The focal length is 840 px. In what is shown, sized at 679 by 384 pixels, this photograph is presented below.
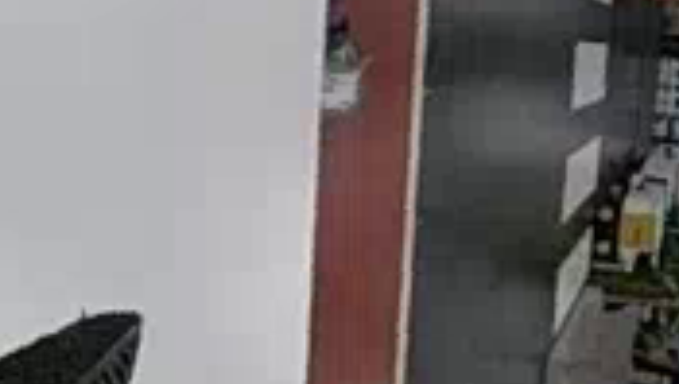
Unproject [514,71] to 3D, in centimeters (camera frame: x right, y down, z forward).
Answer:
(97.6, -66.8, 456.4)

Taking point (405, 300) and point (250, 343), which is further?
point (405, 300)

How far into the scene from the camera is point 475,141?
399.9 centimetres

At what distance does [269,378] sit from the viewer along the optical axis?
0.558 m

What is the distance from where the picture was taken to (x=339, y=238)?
2.690 meters

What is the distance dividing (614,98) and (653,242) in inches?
63.28

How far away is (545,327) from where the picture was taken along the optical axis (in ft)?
21.158

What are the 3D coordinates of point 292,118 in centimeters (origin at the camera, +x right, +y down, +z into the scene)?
(-2.7, -4.7, 53.5)

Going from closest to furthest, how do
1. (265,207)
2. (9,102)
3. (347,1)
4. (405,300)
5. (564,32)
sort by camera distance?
1. (9,102)
2. (265,207)
3. (347,1)
4. (405,300)
5. (564,32)

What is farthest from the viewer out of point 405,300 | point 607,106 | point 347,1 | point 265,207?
point 607,106

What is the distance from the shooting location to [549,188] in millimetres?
5946

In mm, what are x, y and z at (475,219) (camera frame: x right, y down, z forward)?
(683, 133, 4158)

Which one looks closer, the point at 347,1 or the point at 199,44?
the point at 199,44

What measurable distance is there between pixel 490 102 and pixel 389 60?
4.784 feet

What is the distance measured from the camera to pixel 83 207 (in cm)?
38.6

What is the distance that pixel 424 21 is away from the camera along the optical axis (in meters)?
3.137

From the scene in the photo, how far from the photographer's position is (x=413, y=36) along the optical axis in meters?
3.048

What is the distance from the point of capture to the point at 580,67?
6.735 meters

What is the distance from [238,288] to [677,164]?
1236.3 cm

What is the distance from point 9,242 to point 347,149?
2313mm

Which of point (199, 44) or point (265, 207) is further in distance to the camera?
point (265, 207)

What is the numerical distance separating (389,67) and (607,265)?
22.058ft

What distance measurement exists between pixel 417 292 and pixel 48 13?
319.9cm
